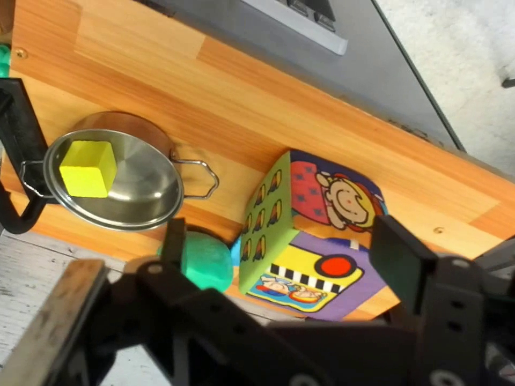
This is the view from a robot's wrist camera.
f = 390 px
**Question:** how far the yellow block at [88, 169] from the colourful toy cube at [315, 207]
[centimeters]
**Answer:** roughly 15.2 centimeters

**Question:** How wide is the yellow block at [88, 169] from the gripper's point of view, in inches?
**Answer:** roughly 1.5 inches

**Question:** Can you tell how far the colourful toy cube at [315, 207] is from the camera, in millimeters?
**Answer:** roughly 239 millimeters

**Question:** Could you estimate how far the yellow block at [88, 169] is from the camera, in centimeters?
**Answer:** roughly 26.8 centimeters

